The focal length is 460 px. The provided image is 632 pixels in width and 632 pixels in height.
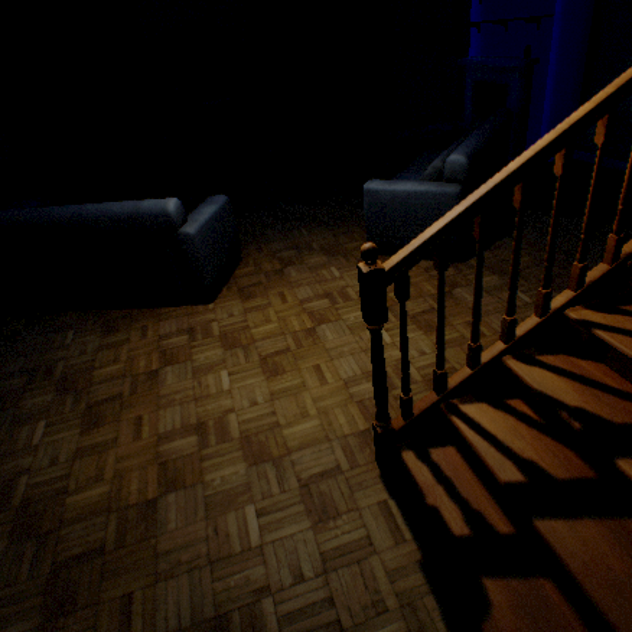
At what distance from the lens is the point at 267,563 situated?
2.16m

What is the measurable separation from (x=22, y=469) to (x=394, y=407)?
2.32 meters

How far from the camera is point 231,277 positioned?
4.85 meters

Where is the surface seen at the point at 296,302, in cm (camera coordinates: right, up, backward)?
(-17, 12, -422)

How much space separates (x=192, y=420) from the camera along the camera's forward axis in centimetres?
307

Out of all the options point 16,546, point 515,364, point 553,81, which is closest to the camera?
point 515,364

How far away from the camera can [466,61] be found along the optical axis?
7322mm

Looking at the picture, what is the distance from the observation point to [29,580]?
2269 mm

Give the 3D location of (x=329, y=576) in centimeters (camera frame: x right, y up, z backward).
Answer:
(7, -117, -206)

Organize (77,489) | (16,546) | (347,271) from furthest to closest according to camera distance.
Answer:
(347,271)
(77,489)
(16,546)

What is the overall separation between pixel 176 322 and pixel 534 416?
309 centimetres

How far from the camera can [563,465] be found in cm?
194

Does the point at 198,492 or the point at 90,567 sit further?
the point at 198,492

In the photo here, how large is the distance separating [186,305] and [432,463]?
9.71 feet

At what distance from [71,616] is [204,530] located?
63 cm

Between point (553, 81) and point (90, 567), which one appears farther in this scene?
point (553, 81)

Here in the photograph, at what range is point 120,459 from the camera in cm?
286

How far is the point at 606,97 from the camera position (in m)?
1.78

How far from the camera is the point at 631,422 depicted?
1851 mm

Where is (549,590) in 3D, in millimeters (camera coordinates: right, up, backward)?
(885, -1041, -1694)

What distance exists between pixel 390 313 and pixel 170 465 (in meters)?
2.04

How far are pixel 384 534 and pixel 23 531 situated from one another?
6.25ft

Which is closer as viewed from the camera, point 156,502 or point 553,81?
point 156,502
